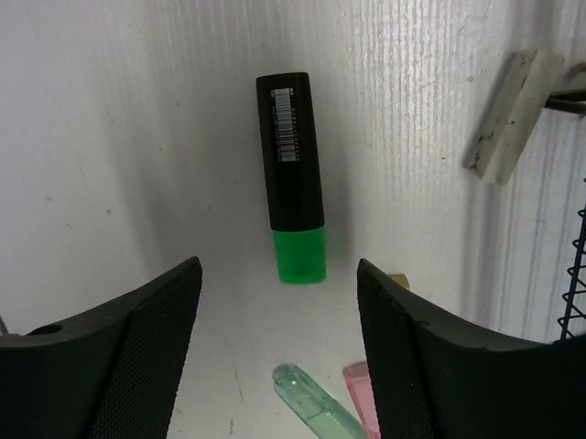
[request] farther from camera: the point at (359, 292) than the table at (110, 137)? (Y/N)
[reply] N.
[request] what depth is the green-ended black marker at (293, 182) at
Use a full sentence.
[reply] Along the camera's viewing axis, the green-ended black marker at (293, 182) is 6.7 inches out.
[request] Of the two, the point at (150, 266) and the point at (35, 38), which one is farther back? Use a full sentence.
[reply] Of the pair the point at (150, 266) and the point at (35, 38), the one farther out is the point at (150, 266).
